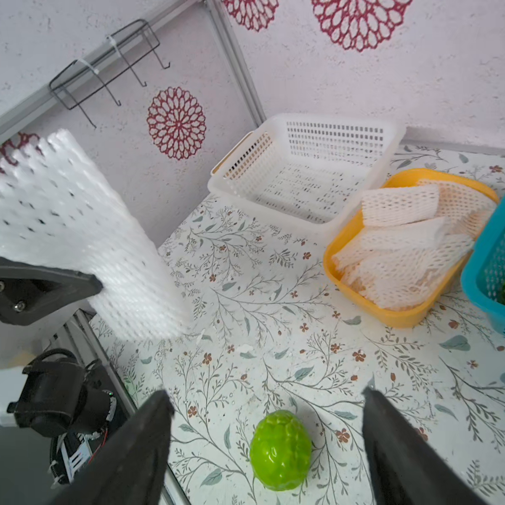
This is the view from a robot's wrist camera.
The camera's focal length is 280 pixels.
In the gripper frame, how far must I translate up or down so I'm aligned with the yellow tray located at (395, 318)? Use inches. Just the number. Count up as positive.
-6.0
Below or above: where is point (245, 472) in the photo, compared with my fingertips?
below
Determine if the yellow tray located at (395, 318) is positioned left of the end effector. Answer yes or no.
no
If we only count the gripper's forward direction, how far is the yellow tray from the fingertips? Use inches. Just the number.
9.0
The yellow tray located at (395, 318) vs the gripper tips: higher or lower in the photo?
higher
